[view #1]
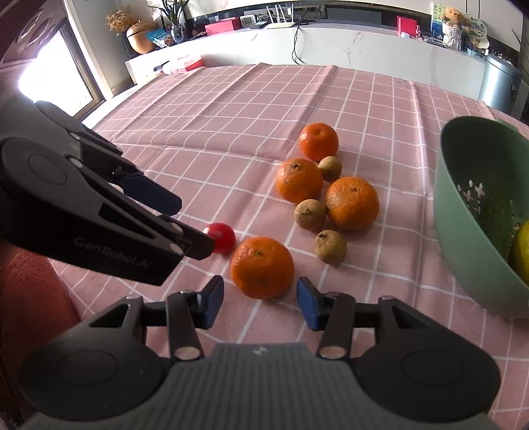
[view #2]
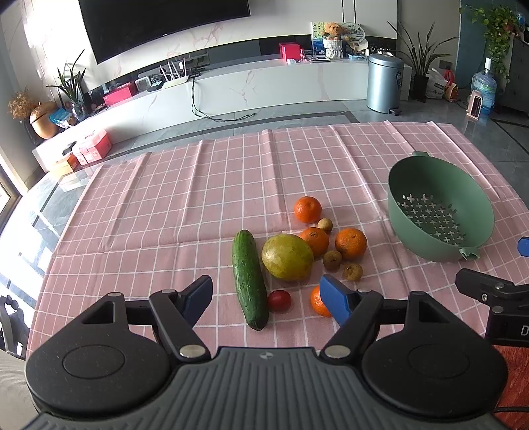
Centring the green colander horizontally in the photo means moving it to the left.
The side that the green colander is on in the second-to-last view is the right.
